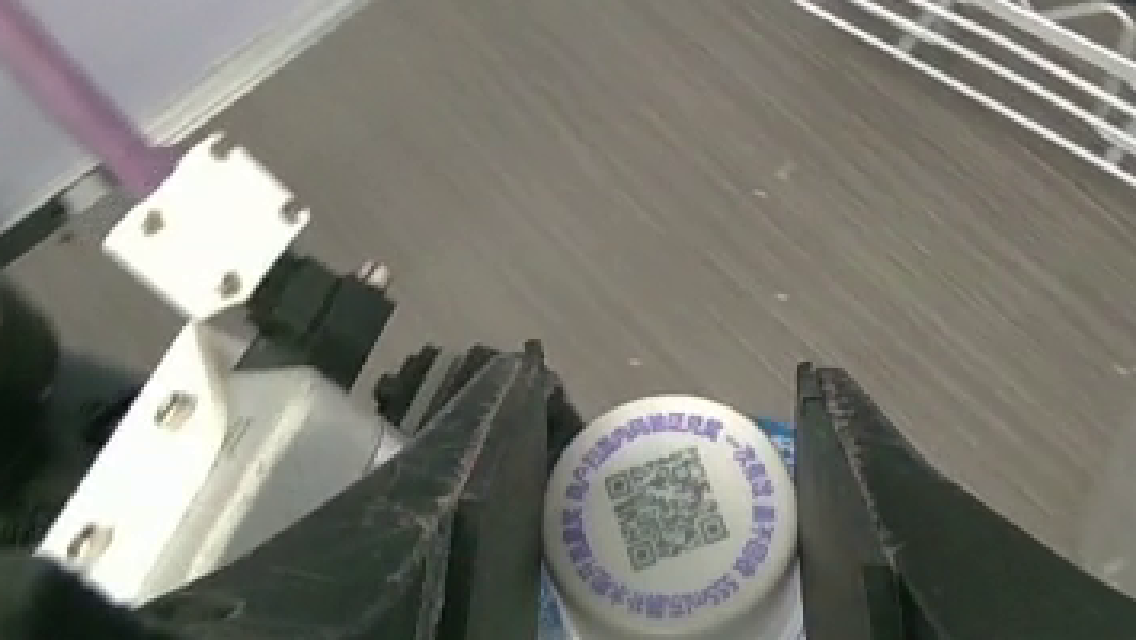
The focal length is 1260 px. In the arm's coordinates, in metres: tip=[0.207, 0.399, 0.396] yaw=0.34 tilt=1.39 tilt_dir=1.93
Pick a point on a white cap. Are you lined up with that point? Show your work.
White cap: pixel (670, 497)
Going straight down, the gripper lands at: (675, 399)
Offset right in the image ≈ 0.001 m
Offset up in the image ≈ -0.015 m
Image right, in the arm's axes = (cos(yaw), sin(yaw)) = (cos(0.34), sin(0.34)) = (0.943, 0.333)
Image up, in the arm's axes = (-sin(yaw), cos(yaw)) = (-0.333, 0.943)
Move = offset right × image right + offset up × image up = 0.001 × (0.943, 0.333) + (-0.015) × (-0.333, 0.943) = (0.006, -0.014) m
Target = tip + move = (0.207, 0.399) + (0.006, -0.014) = (0.213, 0.385) m
Distance to move = √(0.006² + (-0.014)²) = 0.015 m
Lined up (within 0.02 m)? 0.015 < 0.02, so yes
